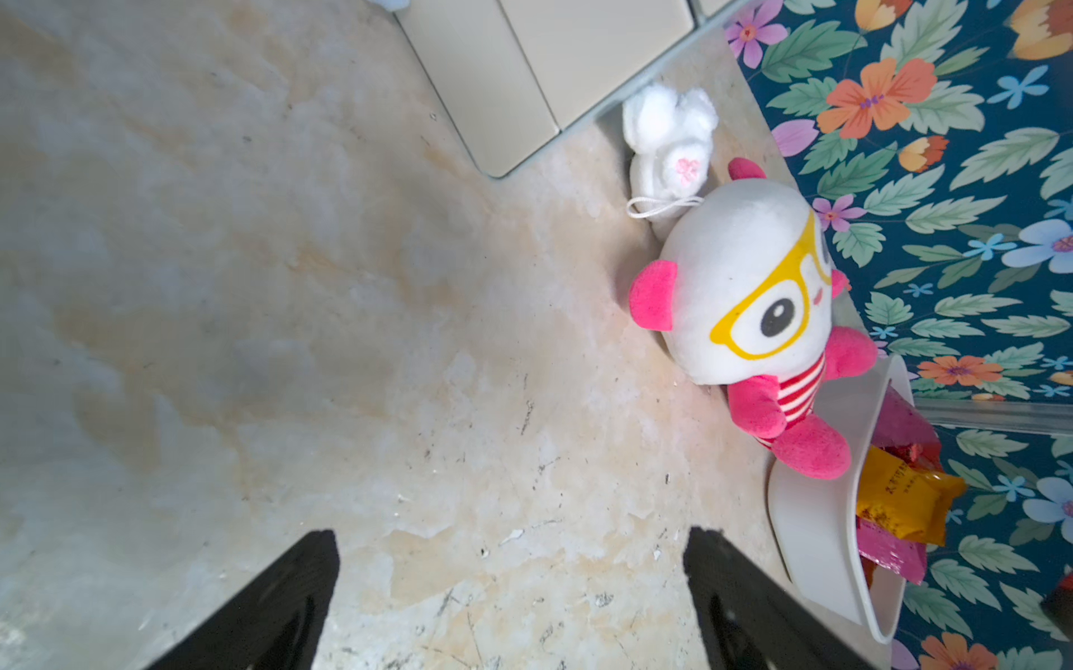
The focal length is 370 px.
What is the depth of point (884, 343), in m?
0.620
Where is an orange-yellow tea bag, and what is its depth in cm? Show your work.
Position in the image: (903, 498)
Edges: (894, 535), (917, 471)
Apparent size = √((917 − 894)² + (535 − 471)²) = 68 px
True size ≈ 4.9 cm
Distance from the camera = focal length × true size / apparent size = 370 × 4.9 / 68 = 26.7 cm
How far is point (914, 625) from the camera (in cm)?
59.9
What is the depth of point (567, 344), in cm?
21.4
